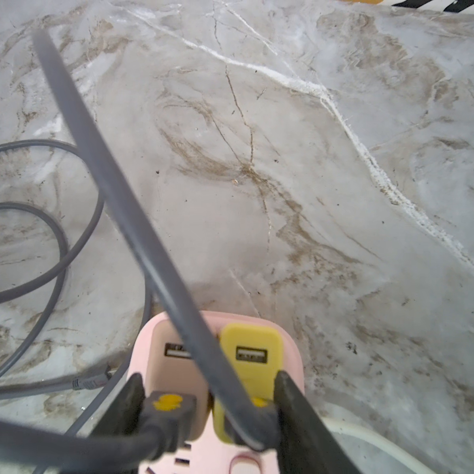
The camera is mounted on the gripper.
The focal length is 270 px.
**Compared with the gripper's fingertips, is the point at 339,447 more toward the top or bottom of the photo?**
bottom

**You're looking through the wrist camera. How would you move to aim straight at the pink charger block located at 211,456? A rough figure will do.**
0.00 metres to the right, 0.06 metres down

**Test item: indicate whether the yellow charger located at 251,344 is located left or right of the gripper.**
right

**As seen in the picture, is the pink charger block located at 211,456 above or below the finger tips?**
below

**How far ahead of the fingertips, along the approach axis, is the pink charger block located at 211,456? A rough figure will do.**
0.01 metres

